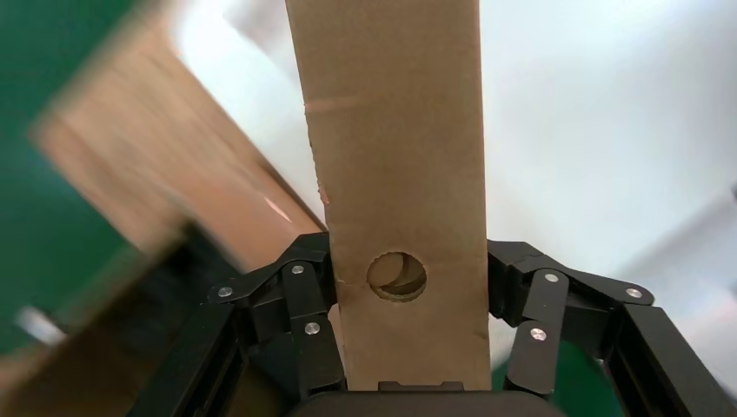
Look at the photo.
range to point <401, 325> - 13.6 centimeters
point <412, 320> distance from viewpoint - 13.5 centimeters
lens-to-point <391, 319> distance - 13.5 centimeters
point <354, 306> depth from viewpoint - 13.4 centimeters
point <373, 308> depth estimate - 13.4 centimeters
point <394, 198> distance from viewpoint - 12.2 centimeters
